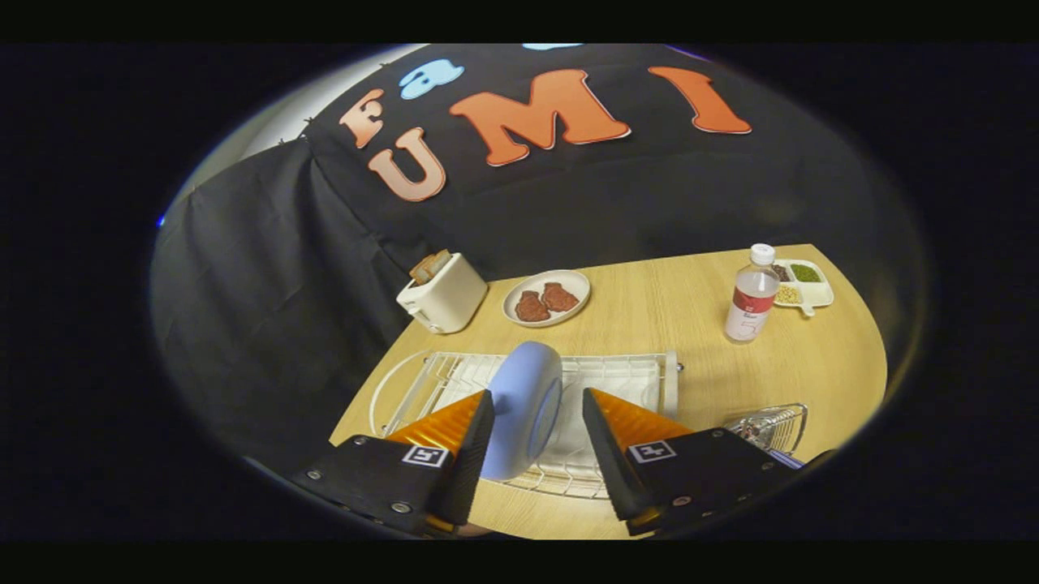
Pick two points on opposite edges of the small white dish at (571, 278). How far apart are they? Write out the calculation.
Actual size: about 19.5 cm
Edge pixels: (503, 313), (589, 284)
Size in the image = sqrt((589 - 503)^2 + (313 - 284)^2) = 91 px
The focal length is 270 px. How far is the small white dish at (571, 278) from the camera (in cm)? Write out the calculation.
Depth = focal length * actual size / size in the image = 270 * 19.5 / 91 = 57.9 cm
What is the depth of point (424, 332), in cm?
66.4
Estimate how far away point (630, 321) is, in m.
0.435
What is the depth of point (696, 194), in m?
0.411
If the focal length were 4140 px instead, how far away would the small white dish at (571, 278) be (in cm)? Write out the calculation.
Depth = focal length * actual size / size in the image = 4140 * 19.5 / 91 = 887.1 cm
